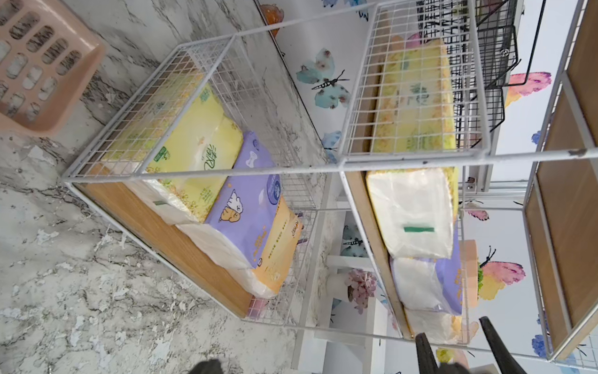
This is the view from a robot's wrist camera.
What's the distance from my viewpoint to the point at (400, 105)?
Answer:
around 0.20 m
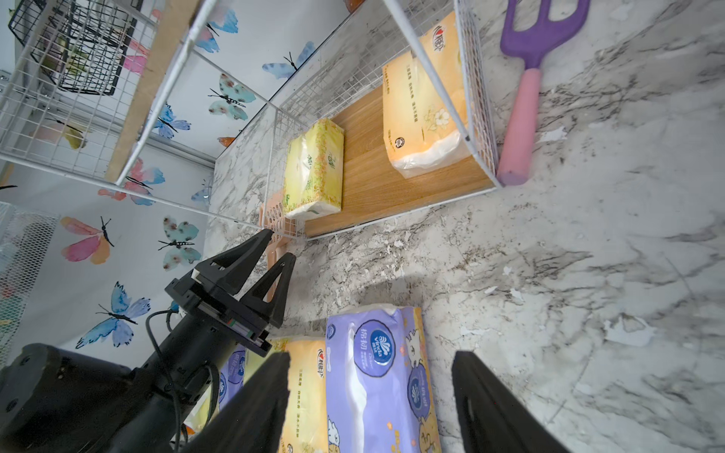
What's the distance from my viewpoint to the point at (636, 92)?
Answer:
around 0.20 m
